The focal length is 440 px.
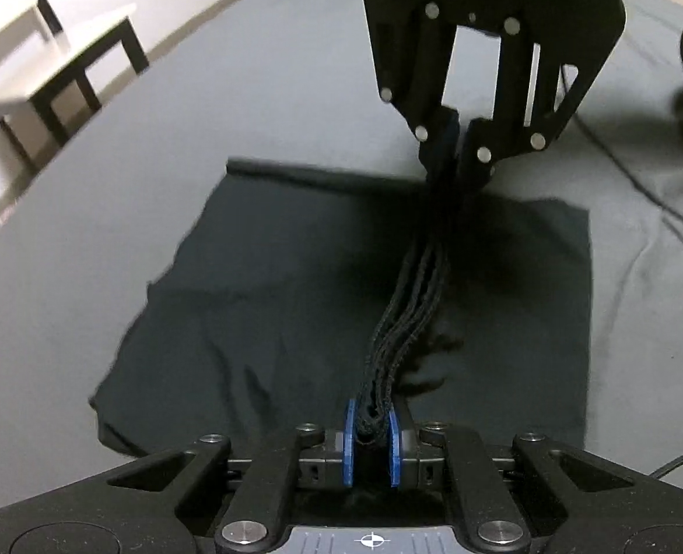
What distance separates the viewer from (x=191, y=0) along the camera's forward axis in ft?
5.347

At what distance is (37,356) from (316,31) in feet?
1.412

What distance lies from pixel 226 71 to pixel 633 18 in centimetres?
54.0

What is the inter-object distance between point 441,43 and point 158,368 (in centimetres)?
22.5

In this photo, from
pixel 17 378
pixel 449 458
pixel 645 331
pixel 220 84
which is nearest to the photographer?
pixel 449 458

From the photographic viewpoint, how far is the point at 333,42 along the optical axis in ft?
1.390

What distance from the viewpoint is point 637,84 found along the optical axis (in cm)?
33.3

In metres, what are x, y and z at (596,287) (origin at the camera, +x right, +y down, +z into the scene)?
(0.149, 0.005, 0.226)

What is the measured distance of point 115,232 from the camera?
30.3cm

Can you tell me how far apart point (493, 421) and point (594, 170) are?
202mm

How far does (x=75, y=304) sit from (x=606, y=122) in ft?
1.429

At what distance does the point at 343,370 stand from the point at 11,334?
260 millimetres

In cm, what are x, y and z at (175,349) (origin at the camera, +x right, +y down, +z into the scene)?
(-9.5, 4.0, 23.4)

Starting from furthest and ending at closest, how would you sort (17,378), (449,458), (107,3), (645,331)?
(107,3) > (17,378) > (645,331) > (449,458)

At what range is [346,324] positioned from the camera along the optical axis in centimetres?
23.2

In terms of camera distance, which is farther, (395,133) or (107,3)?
(107,3)

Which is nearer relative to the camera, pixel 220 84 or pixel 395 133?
pixel 395 133

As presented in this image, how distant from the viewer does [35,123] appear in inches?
46.83

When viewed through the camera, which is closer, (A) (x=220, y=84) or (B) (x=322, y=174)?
(B) (x=322, y=174)

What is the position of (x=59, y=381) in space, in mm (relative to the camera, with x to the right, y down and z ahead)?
(-184, 65, 236)

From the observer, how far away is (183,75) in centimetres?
43.5

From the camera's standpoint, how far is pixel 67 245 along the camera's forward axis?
30.5cm

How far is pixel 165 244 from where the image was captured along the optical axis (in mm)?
285
